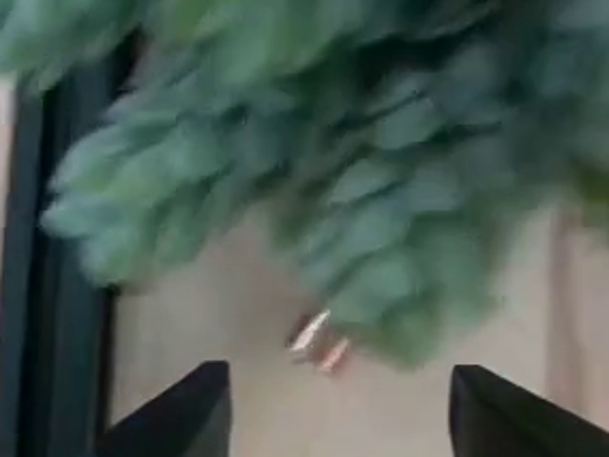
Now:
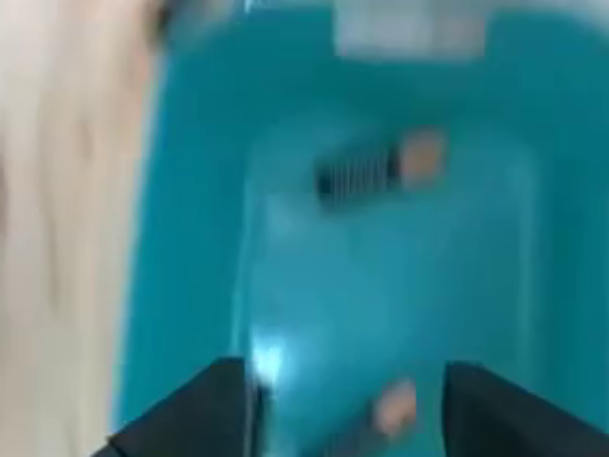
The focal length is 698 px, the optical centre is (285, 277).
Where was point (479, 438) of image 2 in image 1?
on the gripper
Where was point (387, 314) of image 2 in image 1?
out of view
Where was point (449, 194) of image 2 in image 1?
out of view
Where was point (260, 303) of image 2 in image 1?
out of view
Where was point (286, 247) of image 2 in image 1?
out of view
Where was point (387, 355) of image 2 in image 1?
out of view
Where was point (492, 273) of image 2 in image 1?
out of view
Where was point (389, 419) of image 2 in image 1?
out of view
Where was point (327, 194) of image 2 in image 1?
out of view
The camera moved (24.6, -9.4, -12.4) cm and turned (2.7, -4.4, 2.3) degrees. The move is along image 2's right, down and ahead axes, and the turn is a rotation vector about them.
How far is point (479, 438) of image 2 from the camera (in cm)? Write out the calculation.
In image 1: it moves with the camera, so can't triangulate
Depth ≈ 8.9 cm
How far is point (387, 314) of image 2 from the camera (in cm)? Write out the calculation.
In image 1: out of view, so can't triangulate
Depth ≈ 26.3 cm
